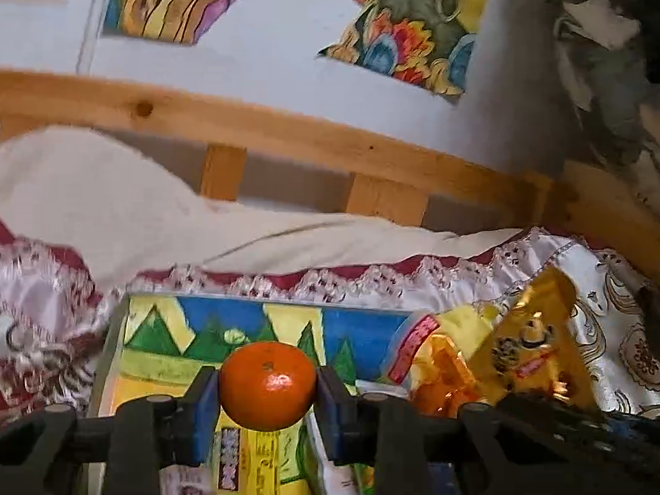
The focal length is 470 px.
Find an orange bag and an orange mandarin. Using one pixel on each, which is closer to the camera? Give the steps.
Orange bag: at (442, 370), depth ≈ 31.2 cm
Orange mandarin: at (267, 384), depth ≈ 13.8 cm
Depths: 13.8 < 31.2
Closer: orange mandarin
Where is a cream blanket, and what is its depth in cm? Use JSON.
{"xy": [114, 195], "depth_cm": 45.6}
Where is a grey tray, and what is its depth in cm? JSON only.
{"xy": [106, 364], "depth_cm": 30.8}
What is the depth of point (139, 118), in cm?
50.6
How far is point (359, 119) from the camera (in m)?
0.62
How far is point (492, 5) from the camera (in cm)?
58.5
